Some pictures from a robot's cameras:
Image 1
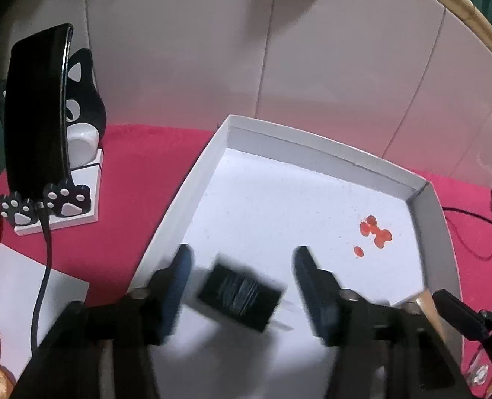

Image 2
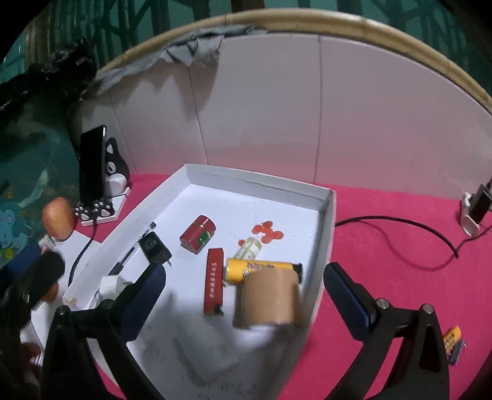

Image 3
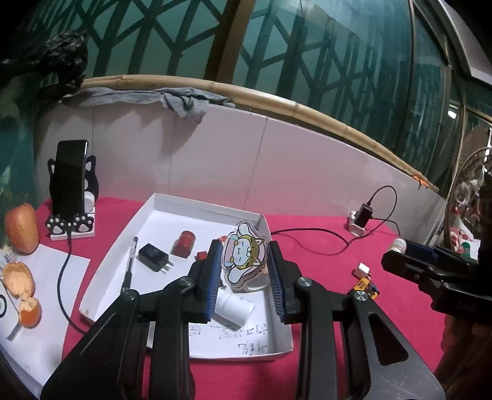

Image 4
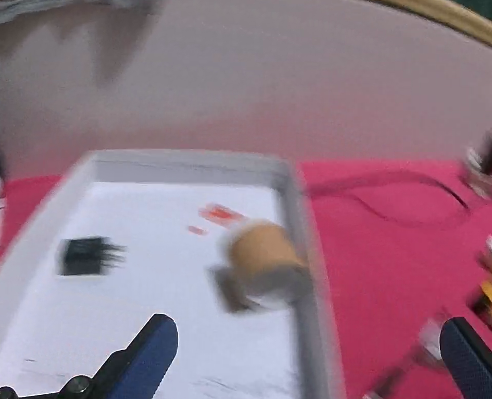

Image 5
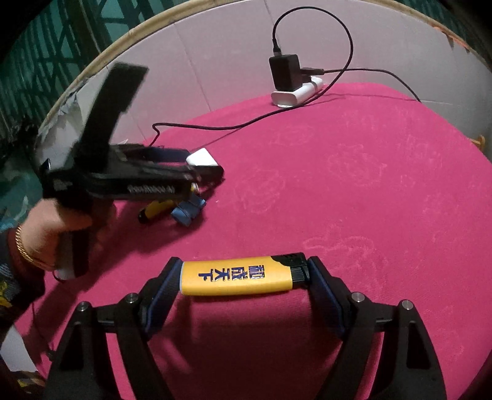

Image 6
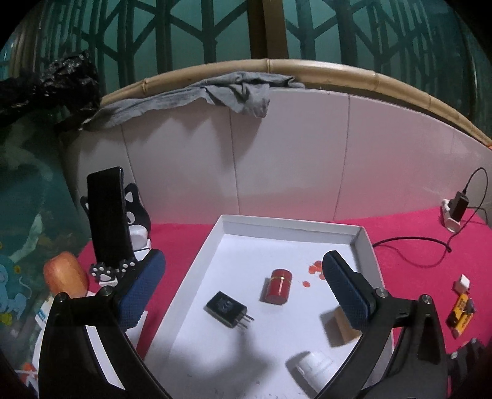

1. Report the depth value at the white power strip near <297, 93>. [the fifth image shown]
10.7 inches
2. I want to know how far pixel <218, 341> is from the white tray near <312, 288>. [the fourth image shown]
3.1 inches
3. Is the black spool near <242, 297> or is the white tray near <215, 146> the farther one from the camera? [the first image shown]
the white tray
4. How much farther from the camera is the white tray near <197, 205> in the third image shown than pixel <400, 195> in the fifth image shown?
10.9 inches
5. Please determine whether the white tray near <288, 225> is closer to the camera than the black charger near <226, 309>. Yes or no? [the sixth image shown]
no
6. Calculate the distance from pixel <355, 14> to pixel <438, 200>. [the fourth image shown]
11.4 inches
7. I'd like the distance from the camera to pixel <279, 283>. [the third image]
3.1 inches
